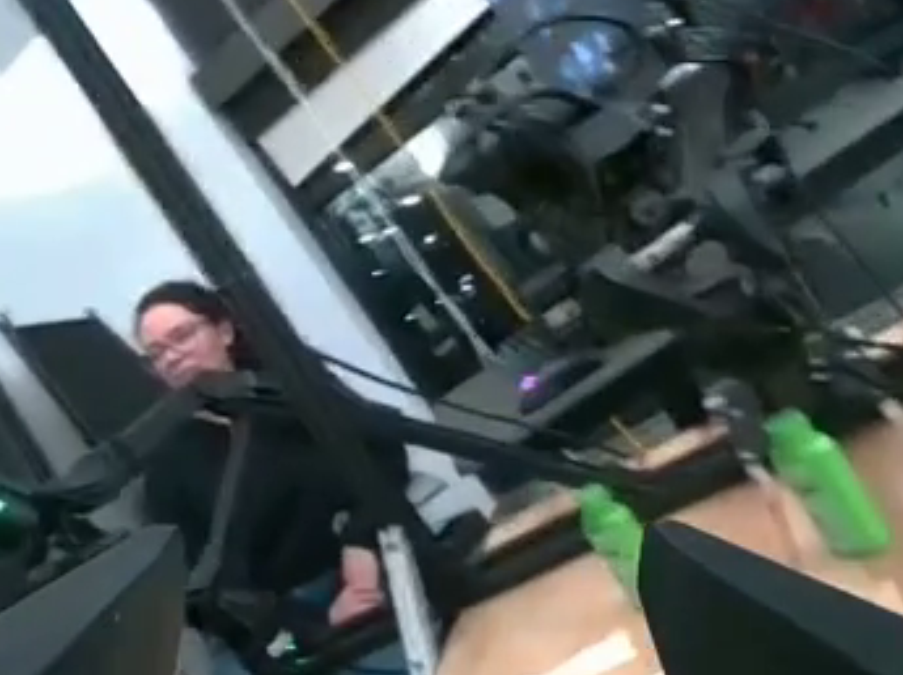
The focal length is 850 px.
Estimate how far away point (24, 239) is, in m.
3.210
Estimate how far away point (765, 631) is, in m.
0.081
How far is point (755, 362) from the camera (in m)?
0.686
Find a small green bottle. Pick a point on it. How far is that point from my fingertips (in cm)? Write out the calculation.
Where the fingertips would meet: at (432, 554), depth ~ 10.9 cm
Small green bottle: at (810, 459), depth ~ 50.3 cm
Ahead = object depth - fingertip depth = 50.3 - 10.9 = 39.4 cm
Right of the fingertips ~ 26.3 cm
Down from the fingertips ~ 1.1 cm
Total distance = sqrt(ahead**2 + right**2 + down**2) = sqrt(39.4**2 + 26.3**2 + 1.1**2) = 47.4 cm
